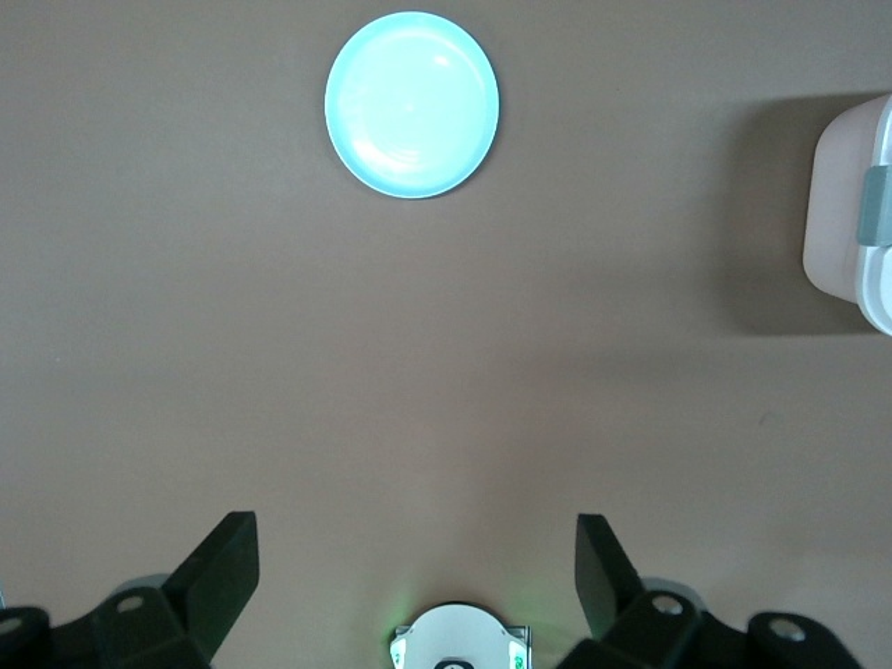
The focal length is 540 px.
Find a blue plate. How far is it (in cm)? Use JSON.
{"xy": [410, 91], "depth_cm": 57.5}
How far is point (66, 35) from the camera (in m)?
0.584
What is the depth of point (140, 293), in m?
0.651
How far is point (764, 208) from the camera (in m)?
0.591
